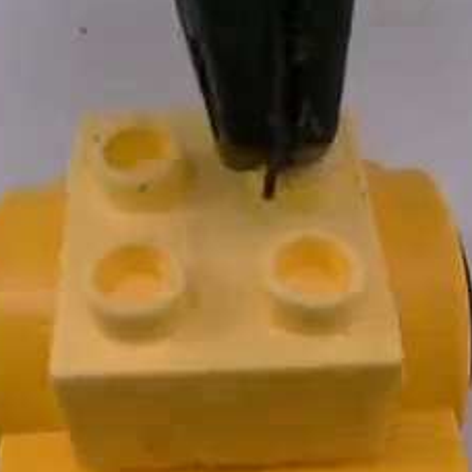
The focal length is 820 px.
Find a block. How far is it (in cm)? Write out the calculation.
Position in the image: (228, 338)
Edges: (57, 295), (388, 281)
Span in the image = sqrt((388 - 57)^2 + (295 - 281)^2) = 331 px
Physical span ≈ 3.2 cm
Depth = focal length * physical span / span in the image = 820 * 3.2 / 331 = 7.9 cm
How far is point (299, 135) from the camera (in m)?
0.077
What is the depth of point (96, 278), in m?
0.078
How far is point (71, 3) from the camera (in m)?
0.180
